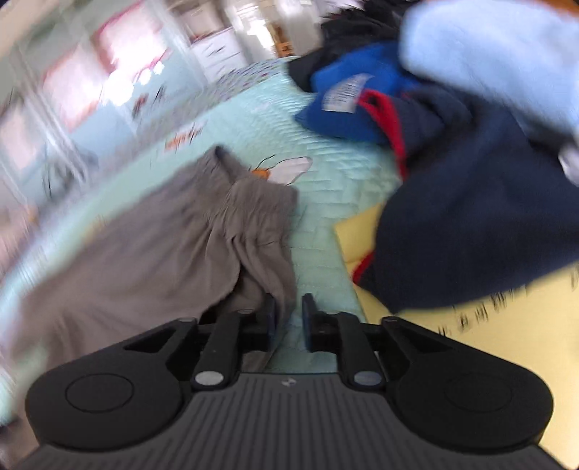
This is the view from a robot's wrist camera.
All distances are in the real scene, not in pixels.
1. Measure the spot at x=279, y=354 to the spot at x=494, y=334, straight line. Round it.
12 cm
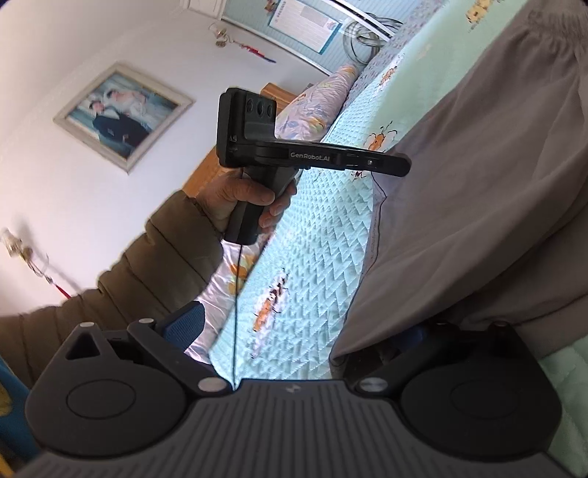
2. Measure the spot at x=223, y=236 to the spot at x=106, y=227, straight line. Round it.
148 cm
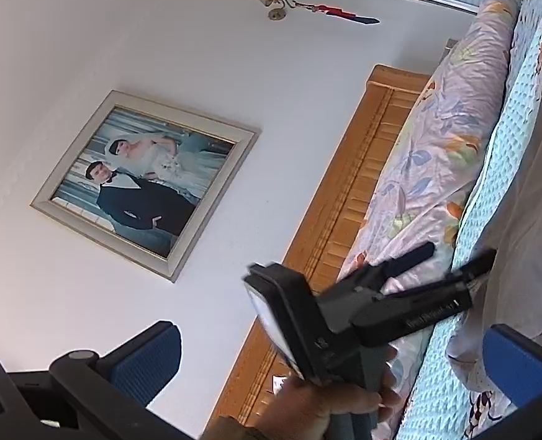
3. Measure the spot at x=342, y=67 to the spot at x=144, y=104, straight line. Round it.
99 cm
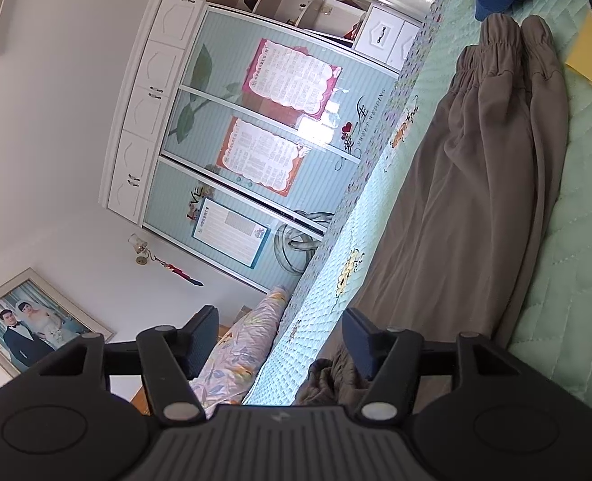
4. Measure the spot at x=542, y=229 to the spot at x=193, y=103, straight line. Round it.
280 cm
